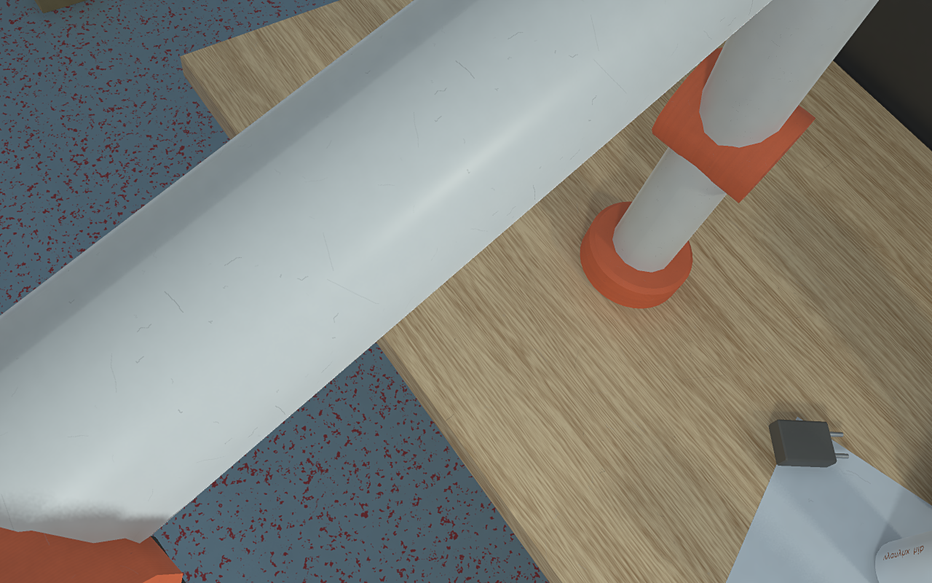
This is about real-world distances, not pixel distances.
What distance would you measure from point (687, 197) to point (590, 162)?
0.661 feet

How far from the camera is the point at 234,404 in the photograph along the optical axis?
0.501 feet

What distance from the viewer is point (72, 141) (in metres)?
1.40

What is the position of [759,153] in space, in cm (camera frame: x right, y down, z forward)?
(19.4, -9.1, 50.1)

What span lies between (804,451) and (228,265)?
23.63 inches

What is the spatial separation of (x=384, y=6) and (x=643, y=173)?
0.33 meters

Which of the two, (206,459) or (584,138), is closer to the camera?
(206,459)

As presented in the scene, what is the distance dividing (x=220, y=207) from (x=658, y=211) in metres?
0.49

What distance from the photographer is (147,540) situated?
6.54 inches

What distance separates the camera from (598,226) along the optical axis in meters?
0.68

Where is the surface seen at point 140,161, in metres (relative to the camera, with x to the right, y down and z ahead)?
(-0.605, -0.242, 1.406)

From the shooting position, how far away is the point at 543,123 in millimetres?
166

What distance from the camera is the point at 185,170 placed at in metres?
1.42

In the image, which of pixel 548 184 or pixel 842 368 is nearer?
pixel 548 184

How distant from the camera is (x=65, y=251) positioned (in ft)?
4.25

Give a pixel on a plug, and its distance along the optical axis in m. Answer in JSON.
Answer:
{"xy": [804, 443], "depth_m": 0.633}

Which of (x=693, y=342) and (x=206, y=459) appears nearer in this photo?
(x=206, y=459)

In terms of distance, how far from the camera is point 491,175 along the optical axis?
0.540ft
